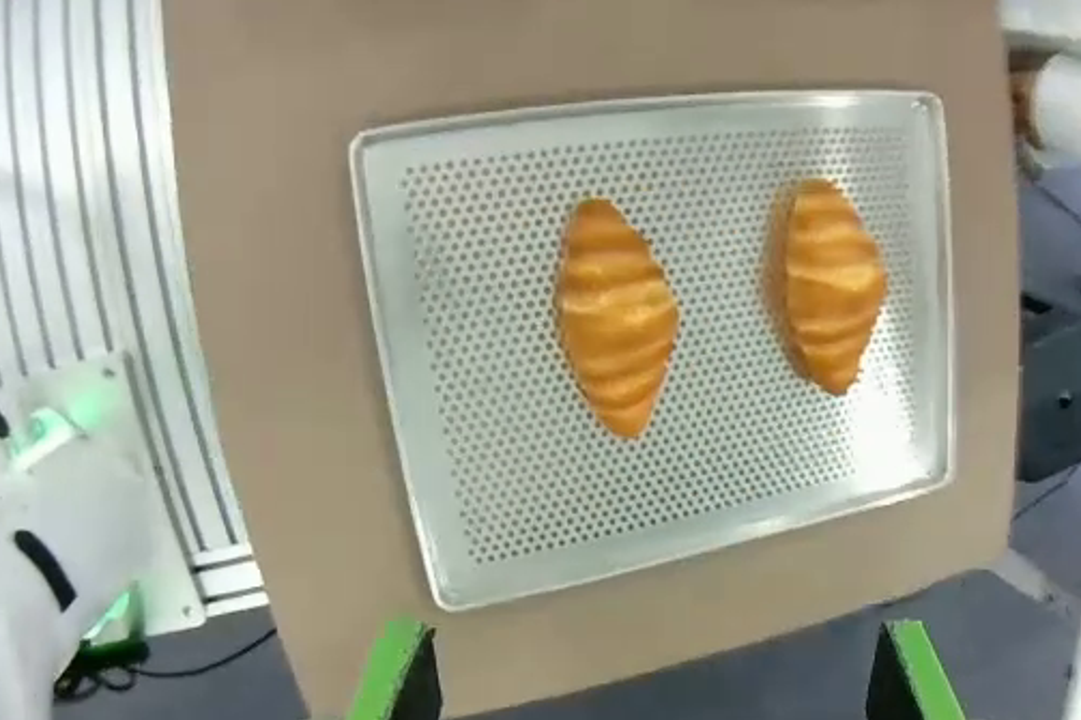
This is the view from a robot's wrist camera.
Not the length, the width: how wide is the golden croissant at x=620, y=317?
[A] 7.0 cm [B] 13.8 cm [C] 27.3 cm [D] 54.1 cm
[A] 7.0 cm
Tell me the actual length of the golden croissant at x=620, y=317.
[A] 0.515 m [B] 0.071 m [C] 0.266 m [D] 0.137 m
[D] 0.137 m
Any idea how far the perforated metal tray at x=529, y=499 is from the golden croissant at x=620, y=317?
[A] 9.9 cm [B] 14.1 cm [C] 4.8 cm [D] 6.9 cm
[B] 14.1 cm
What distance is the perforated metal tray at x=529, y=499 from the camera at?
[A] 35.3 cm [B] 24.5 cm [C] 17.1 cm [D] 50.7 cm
[D] 50.7 cm
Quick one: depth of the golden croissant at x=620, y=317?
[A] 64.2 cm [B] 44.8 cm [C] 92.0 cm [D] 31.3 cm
[B] 44.8 cm
